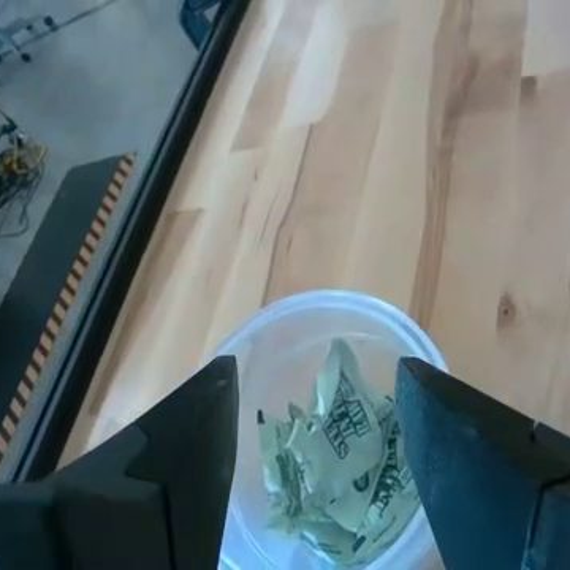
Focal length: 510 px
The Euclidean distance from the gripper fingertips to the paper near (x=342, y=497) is 10.2 cm.
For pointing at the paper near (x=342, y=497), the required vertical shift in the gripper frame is down.
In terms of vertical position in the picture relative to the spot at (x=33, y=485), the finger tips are further up.
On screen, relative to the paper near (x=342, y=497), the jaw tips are higher.
